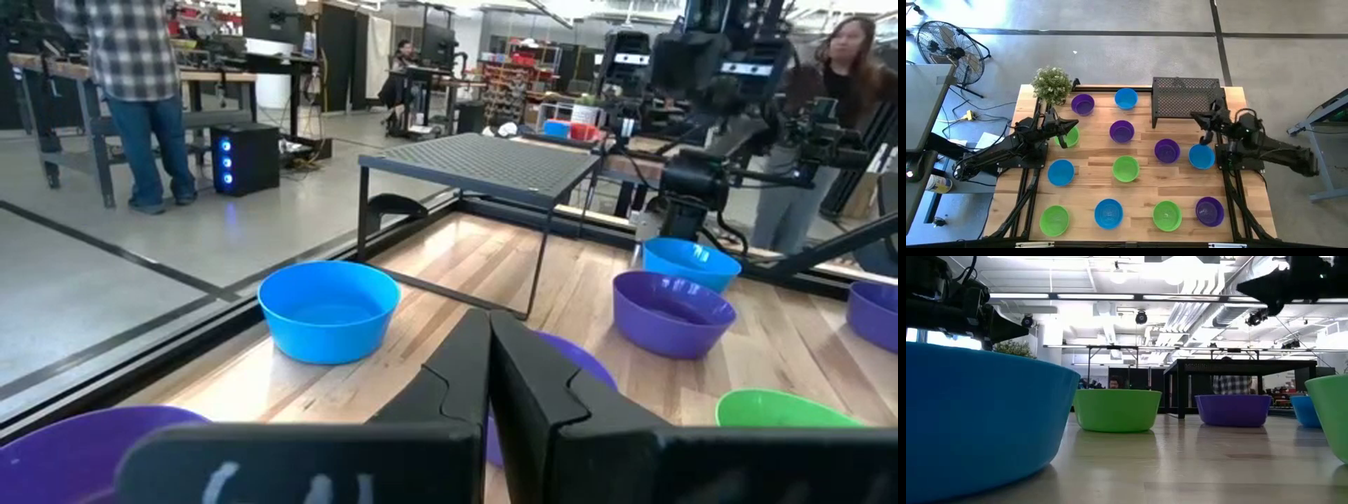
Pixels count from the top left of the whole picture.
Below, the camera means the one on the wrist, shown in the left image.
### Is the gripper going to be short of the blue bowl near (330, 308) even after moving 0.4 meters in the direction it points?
no

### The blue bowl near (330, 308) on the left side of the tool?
yes

